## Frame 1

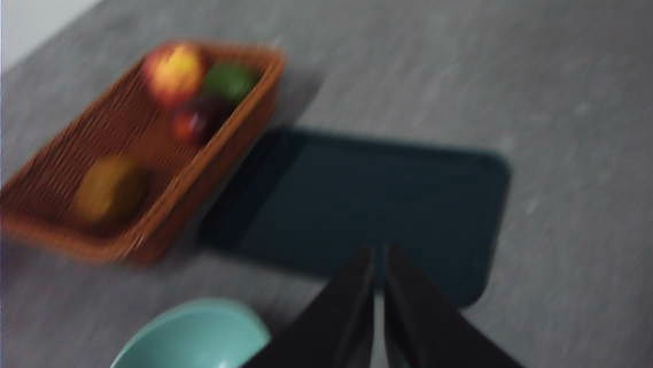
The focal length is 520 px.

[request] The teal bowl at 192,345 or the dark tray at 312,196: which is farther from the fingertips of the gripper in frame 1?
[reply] The dark tray
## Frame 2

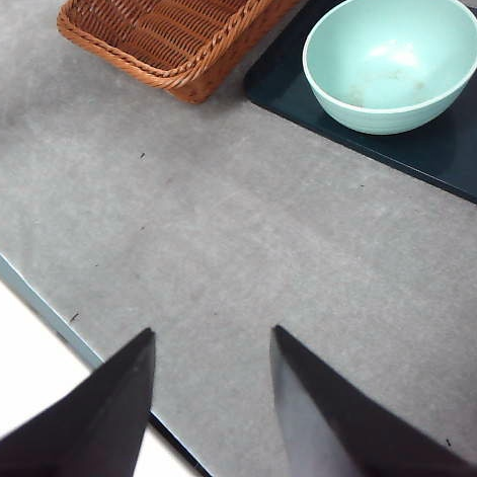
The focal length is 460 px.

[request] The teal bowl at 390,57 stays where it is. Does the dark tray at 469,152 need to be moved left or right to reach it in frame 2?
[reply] Left
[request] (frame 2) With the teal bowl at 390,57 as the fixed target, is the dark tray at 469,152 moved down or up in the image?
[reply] Up
